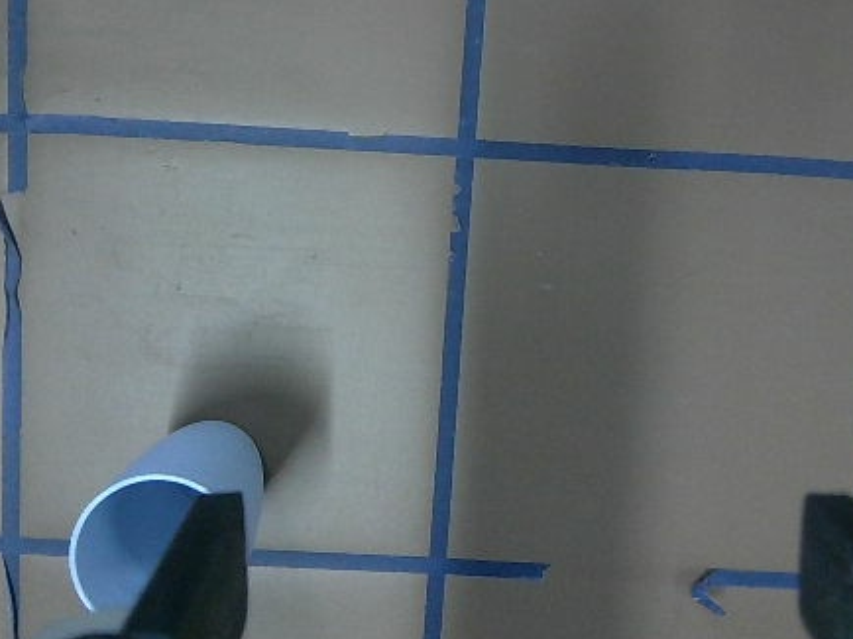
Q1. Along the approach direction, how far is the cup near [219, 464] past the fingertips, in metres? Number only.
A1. 0.266

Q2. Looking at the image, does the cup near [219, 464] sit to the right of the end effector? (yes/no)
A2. no

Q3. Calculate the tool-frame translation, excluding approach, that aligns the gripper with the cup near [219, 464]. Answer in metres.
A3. left by 0.123, down by 0.106

